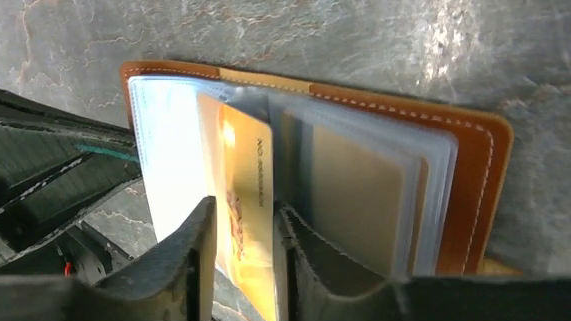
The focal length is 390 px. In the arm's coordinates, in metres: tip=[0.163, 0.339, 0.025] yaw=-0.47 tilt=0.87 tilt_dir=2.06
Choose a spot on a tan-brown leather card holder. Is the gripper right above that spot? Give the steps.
Tan-brown leather card holder: at (483, 134)
Going straight down, the gripper lands at: (243, 207)
Gap right in the image ≈ 0.070 m
Gap up in the image ≈ 0.043 m
Image right, in the arm's axes = (cos(yaw), sin(yaw)) = (cos(-0.47), sin(-0.47)) = (0.892, -0.453)
Image up, in the arm's axes = (-sin(yaw), cos(yaw)) = (0.453, 0.892)
Move = gap right × image right + gap up × image up = 0.070 × (0.892, -0.453) + 0.043 × (0.453, 0.892) = (0.082, 0.007) m
New position = tip + move = (0.163, 0.339) + (0.082, 0.007) = (0.245, 0.346) m
Length of the move = √(0.082² + 0.007²) = 0.082 m
Lined up (within 0.02 m)? 0.082 ≥ 0.02, so no
